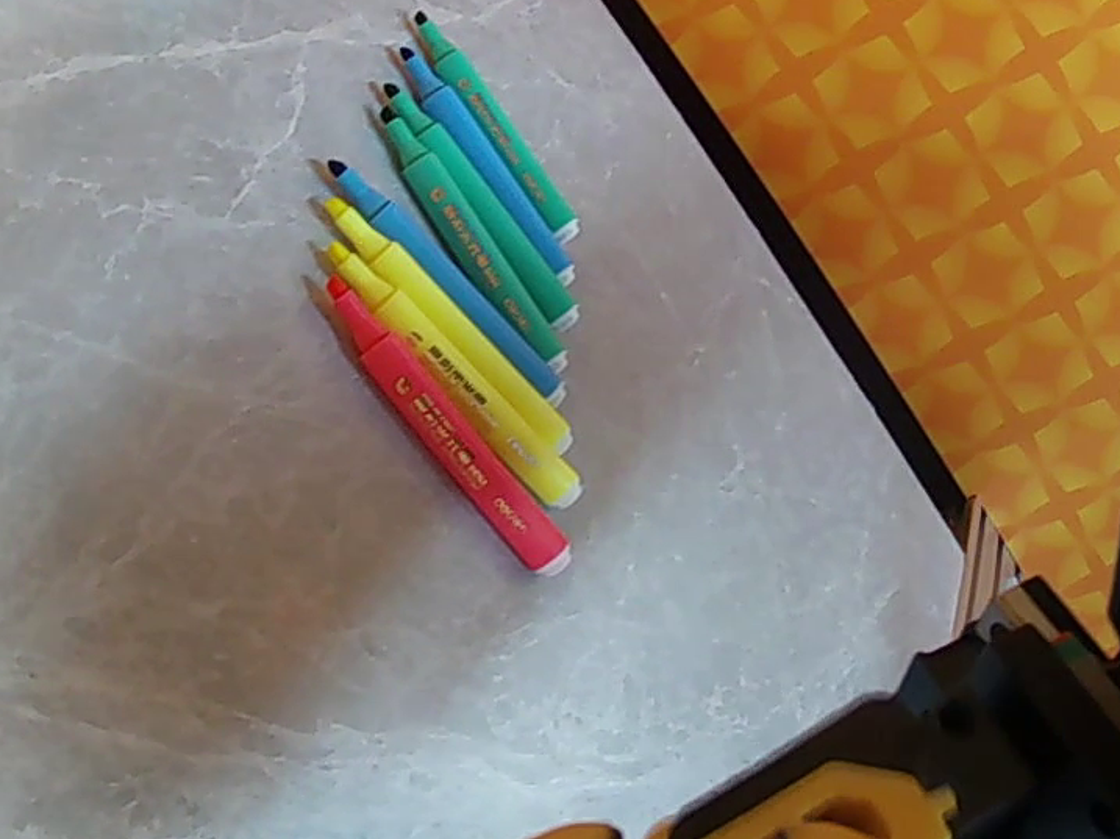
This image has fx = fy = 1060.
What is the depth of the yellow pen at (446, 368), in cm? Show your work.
True size ≈ 12.4 cm
Edges: (329, 244), (573, 502)
Size in pixels = √((573 − 329)² + (502 − 244)²) = 355 px
Depth = focal length × true size ÷ size in pixels = 1060 × 12.4 ÷ 355 = 37.0 cm
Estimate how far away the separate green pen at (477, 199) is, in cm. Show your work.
True size ≈ 12.2 cm
Edges: (390, 83), (572, 324)
Size in pixels = √((572 − 390)² + (324 − 83)²) = 302 px
Depth = focal length × true size ÷ size in pixels = 1060 × 12.2 ÷ 302 = 42.8 cm
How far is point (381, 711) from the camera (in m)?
0.272
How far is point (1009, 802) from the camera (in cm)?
13.8
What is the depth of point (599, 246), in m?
0.493
